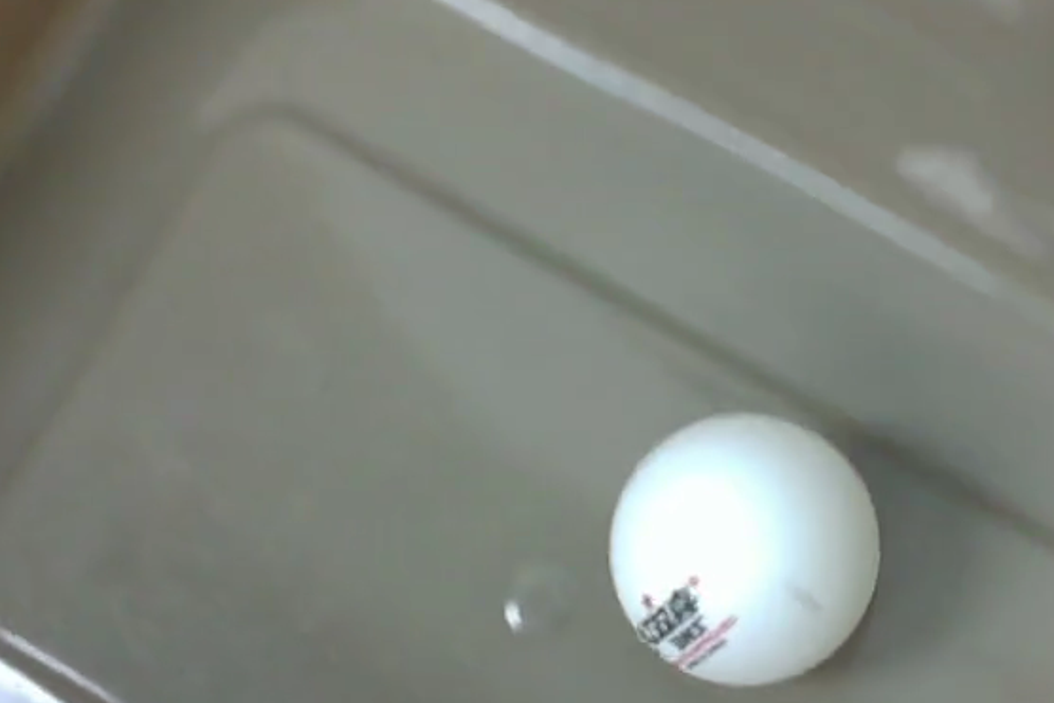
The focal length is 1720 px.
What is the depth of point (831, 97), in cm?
27.9
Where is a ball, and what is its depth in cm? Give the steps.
Pixel: (742, 522)
Opposite edges: (744, 414), (744, 684)
Span in the image = 684 - 414 = 270 px
Physical span ≈ 3.9 cm
Depth = focal length * physical span / span in the image = 1720 * 3.9 / 270 = 24.8 cm
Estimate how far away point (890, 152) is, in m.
0.281
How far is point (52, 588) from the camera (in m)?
0.279
